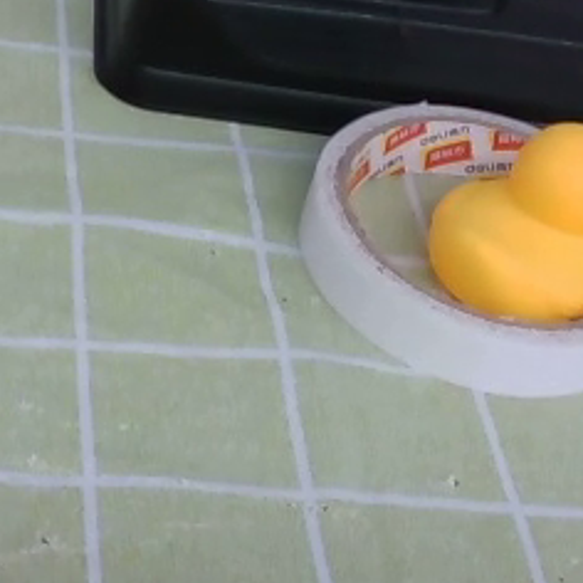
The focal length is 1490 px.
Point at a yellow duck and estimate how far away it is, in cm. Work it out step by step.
Pixel: (520, 245)
Edges: (505, 316), (549, 126)
Span in pixels = sqrt((549 - 505)**2 + (316 - 126)**2) = 195 px
True span ~ 5.3 cm
Distance from the camera = focal length * true span / span in pixels = 1490 * 5.3 / 195 = 40.5 cm
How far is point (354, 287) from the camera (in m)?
0.39
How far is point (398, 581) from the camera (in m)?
0.33
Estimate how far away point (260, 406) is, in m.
0.36
